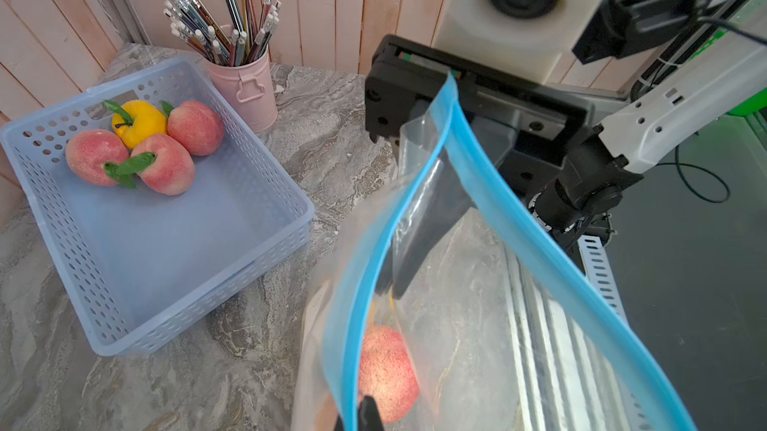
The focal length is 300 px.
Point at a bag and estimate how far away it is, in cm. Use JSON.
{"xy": [506, 351], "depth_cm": 38.4}
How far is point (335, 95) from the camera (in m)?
0.569
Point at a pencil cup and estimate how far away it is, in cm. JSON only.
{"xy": [244, 83], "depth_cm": 43.1}
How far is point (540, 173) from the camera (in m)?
0.150
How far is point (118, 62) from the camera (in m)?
0.550
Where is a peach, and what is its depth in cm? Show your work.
Pixel: (96, 148)
Edge pixels: (85, 180), (105, 130)
Size in pixels = √((105 − 85)² + (180 − 130)²) = 54 px
Real size ≈ 6.7 cm
Depth = focal length × real size / size in pixels = 300 × 6.7 / 54 = 37.2 cm
